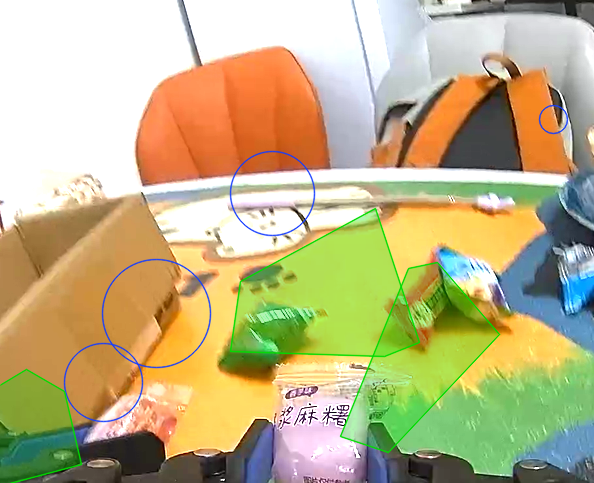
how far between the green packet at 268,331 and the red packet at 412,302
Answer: About 0.086m
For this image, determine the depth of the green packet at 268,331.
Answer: About 0.278m
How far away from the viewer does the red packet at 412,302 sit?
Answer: About 0.280m
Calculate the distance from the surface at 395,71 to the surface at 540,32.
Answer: About 0.296m
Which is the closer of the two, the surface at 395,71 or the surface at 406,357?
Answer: The surface at 406,357
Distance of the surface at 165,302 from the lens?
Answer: About 0.347m
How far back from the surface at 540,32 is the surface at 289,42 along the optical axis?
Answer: About 0.424m
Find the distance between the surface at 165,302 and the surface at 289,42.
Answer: About 0.985m
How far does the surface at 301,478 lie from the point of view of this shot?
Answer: About 0.118m
